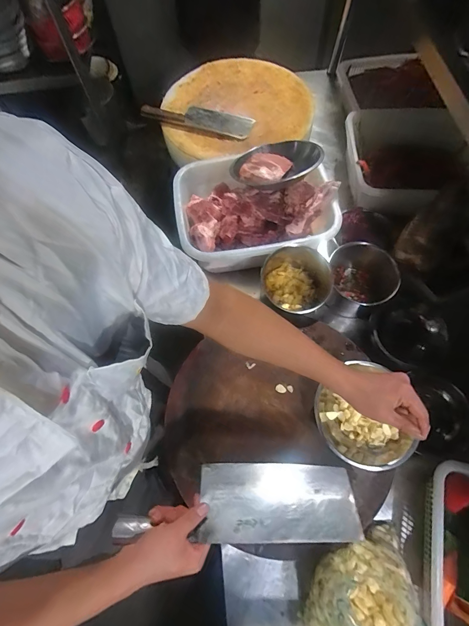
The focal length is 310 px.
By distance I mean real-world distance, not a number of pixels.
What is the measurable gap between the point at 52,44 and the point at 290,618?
2184 millimetres

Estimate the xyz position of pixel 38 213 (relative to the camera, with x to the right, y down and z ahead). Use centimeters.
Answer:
(-13.3, -6.7, 21.1)

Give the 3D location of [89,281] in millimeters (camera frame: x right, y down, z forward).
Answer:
(-121, -26, 260)

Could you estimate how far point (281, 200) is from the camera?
0.732 metres

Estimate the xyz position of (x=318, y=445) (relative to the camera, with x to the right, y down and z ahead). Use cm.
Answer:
(15.5, 24.3, 57.1)

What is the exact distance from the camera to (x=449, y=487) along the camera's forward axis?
54.3 cm

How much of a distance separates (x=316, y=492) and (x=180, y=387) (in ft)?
0.993

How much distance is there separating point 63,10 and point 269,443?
193.0 centimetres

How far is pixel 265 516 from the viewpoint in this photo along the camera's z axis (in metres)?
0.438

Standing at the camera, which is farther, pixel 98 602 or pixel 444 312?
pixel 444 312

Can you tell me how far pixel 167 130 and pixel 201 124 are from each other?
0.102 meters

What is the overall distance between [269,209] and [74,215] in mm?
570

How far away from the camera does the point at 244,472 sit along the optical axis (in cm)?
48.1

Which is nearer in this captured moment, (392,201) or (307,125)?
(392,201)

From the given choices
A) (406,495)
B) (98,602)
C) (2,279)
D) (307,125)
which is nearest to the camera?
(2,279)

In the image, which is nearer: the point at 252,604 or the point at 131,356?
the point at 131,356

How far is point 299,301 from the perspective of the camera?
0.746 metres

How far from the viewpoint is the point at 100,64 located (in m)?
1.803

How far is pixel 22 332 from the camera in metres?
0.214

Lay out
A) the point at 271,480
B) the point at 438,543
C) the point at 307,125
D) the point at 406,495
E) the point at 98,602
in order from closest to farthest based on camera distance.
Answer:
1. the point at 98,602
2. the point at 271,480
3. the point at 438,543
4. the point at 406,495
5. the point at 307,125

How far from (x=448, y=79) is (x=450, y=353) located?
515 millimetres

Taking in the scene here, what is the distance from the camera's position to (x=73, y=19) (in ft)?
4.562

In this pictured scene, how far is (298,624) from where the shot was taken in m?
0.541
